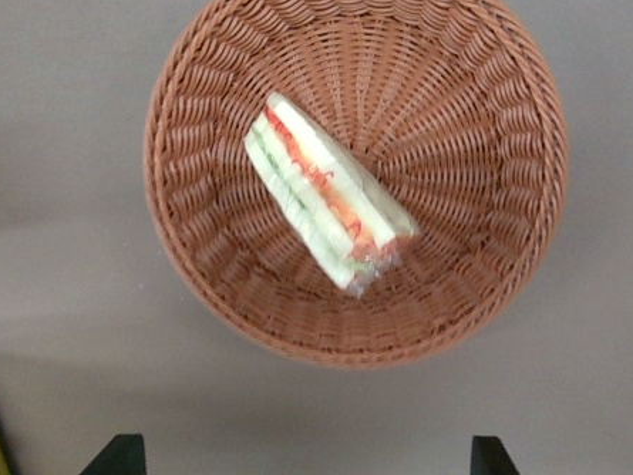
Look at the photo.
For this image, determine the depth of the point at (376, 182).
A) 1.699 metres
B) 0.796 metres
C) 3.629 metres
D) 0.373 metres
D) 0.373 metres

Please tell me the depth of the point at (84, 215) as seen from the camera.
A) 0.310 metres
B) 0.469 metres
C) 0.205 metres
B) 0.469 metres

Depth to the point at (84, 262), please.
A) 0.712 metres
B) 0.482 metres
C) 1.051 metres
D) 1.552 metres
B) 0.482 metres

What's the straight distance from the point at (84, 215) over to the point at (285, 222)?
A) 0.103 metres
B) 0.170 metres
B) 0.170 metres

